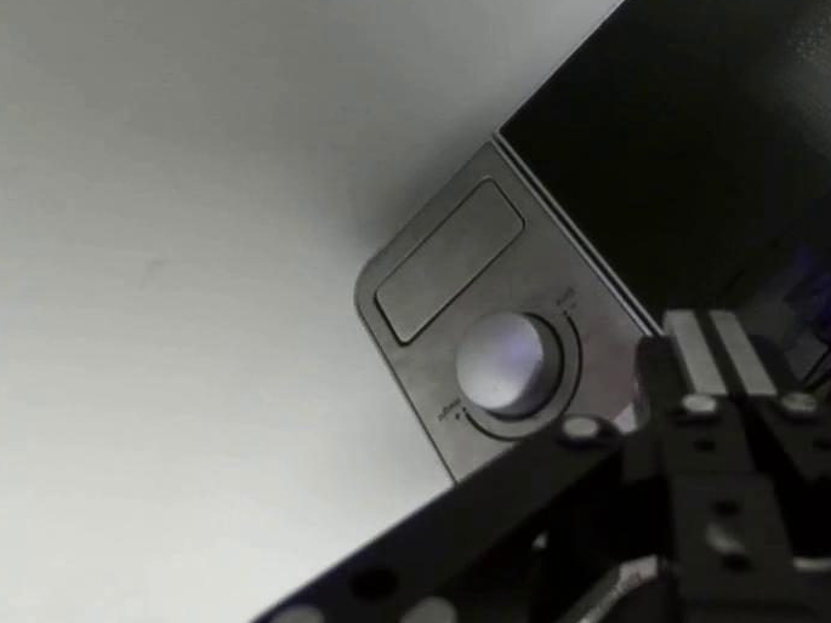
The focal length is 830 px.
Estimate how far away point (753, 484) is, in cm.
10.0
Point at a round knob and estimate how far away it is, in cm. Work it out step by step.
Location: (507, 364)
Endpoints: (485, 410), (532, 317)
Size in the image = sqrt((532 - 485)**2 + (410 - 317)**2) = 104 px
True size ~ 3.1 cm
Distance = focal length * true size / size in the image = 830 * 3.1 / 104 = 24.7 cm
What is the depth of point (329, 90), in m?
0.254
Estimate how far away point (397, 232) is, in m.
0.315
